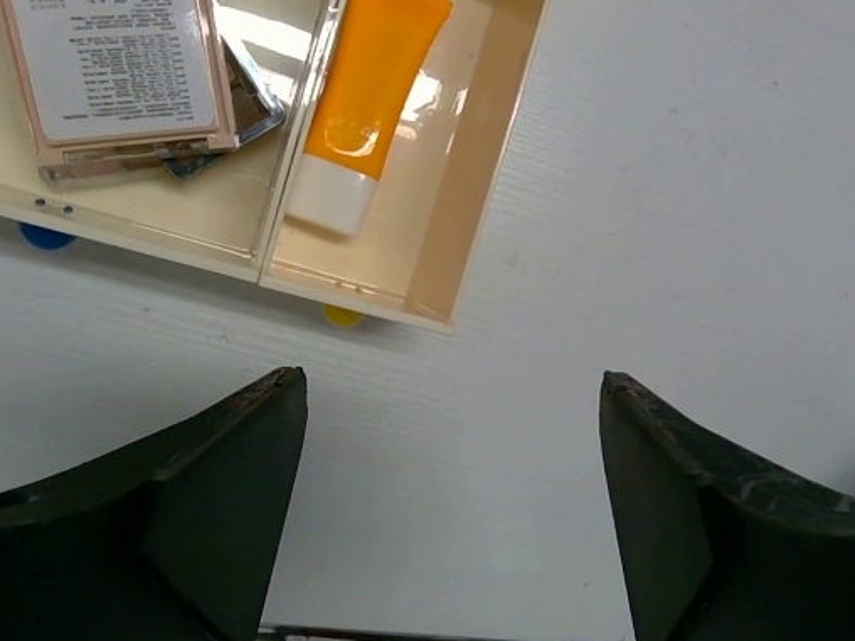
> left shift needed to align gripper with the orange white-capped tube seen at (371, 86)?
Yes.
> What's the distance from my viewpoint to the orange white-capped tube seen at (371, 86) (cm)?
28.8 cm.
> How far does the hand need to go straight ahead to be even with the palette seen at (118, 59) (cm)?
13.5 cm.
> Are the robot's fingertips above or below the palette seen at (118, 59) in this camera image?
Below.
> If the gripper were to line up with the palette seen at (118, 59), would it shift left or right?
Left.
